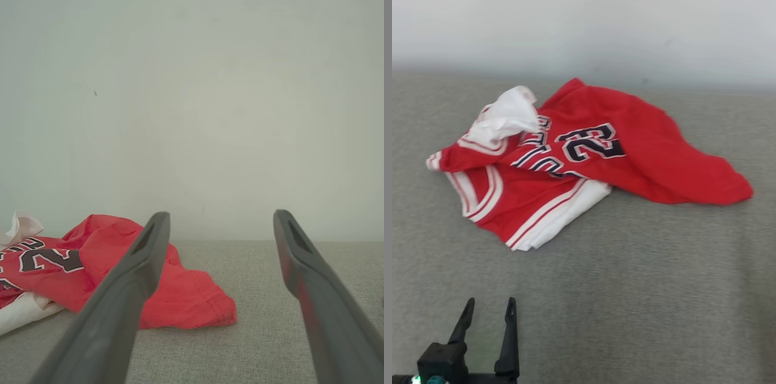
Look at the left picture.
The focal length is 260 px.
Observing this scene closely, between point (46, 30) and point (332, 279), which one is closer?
point (332, 279)

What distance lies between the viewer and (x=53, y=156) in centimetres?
61.6

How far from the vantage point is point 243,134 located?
0.502 meters

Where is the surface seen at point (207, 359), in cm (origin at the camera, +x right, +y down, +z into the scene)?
(1.2, 14.1, 20.8)

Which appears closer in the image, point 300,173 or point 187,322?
point 187,322

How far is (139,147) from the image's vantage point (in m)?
0.561

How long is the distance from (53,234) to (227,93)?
1.704 feet

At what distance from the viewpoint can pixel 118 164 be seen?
583 mm

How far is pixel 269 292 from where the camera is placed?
27.3 cm

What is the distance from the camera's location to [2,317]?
10.39 inches

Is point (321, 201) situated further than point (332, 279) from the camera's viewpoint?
Yes

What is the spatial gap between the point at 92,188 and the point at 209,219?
0.267 m

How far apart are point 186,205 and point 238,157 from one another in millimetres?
154

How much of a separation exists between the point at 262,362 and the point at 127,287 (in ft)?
0.599

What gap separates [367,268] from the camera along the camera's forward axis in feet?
0.966

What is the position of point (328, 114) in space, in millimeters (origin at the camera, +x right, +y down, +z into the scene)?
(249, -145, 453)

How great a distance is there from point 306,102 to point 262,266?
31.6 cm

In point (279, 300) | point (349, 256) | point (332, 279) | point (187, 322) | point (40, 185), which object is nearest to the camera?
point (332, 279)

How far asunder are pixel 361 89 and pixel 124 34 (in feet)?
1.449

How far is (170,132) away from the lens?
1.760 feet

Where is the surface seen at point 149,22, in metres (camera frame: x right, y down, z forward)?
(-0.075, -0.304, 0.500)

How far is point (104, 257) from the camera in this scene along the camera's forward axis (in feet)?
1.064

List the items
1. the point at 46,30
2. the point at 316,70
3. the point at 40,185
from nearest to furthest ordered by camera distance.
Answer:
1. the point at 316,70
2. the point at 46,30
3. the point at 40,185
